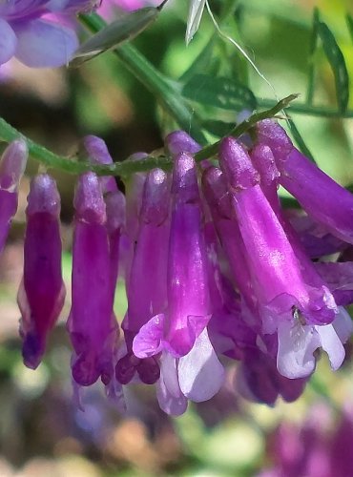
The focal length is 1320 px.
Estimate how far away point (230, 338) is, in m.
0.086
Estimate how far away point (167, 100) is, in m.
0.095
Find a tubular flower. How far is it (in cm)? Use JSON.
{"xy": [184, 300], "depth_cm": 8.2}
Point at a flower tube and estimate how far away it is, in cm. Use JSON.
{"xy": [40, 269], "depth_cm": 8.9}
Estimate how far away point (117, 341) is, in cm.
8.9
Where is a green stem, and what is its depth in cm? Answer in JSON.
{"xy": [152, 80], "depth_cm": 9.5}
